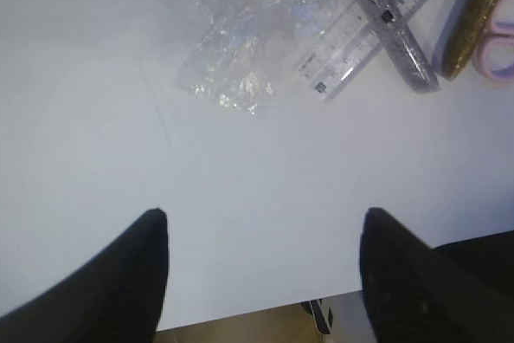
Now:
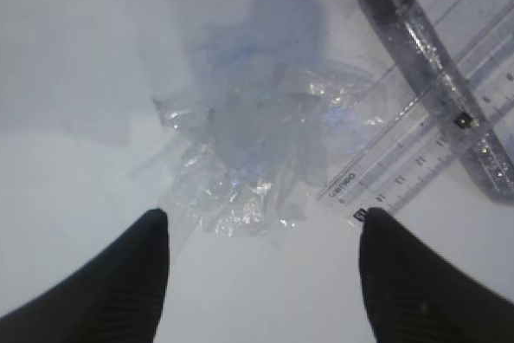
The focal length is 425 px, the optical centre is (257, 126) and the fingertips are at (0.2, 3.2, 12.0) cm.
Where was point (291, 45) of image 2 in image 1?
out of view
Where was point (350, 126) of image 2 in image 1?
[313, 18]
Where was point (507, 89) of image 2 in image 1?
out of view
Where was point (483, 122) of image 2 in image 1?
[400, 19]
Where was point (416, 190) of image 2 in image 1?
[358, 69]
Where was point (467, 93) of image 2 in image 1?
out of view
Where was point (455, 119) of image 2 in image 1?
[382, 16]
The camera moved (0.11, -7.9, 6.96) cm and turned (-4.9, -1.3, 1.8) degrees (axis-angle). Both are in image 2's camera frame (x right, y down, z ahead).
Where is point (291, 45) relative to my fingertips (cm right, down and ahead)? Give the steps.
Same point in image 1: out of view, so can't triangulate
Estimated depth ≈ 14.9 cm
Right of the camera = (x - centre x) * depth / focal length = (291 - 257) * 14.9 / 425 = 1.2 cm
Down from the camera = (y - centre y) * depth / focal length = (45 - 126) * 14.9 / 425 = -2.8 cm
From the fingertips = (right, down, depth) - fingertips = (1.2, -2.8, 14.9) - (0.2, 3.2, 12.0) = (1.0, -6.0, 2.9) cm
Between the fingers? no
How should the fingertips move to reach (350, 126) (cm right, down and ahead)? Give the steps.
Same point in image 1: (313, 18)
Lens distortion: small
With the camera's turn undone = (313, 18) rotated by (4.9, 1.3, -1.8) degrees = (320, -24)
Disparity in y = -24 - 126 = -150 px
Pixels from centre = -24 - 126 = -150 px
Depth = (focal length * move down - pixels from centre * move ahead) / disparity = (425 * (-7.9) - (-150) * 6.96) / (-150) = (-3357.5 - (-1044)) / (-150) = -2313.5 / (-150) = 15.4 cm
Right of the camera = (x - centre x) * depth / focal length = (350 - 257) * 15.4 / 425 = 3.4 cm
Down from the camera = (y - centre y) * depth / focal length = (126 - 126) * 15.4 / 425 = 0.0 cm
From the fingertips = (right, down, depth) - fingertips = (3.4, 0.0, 15.4) - (0.2, 3.2, 12.0) = (3.2, -3.2, 3.4) cm
Between the fingers? no
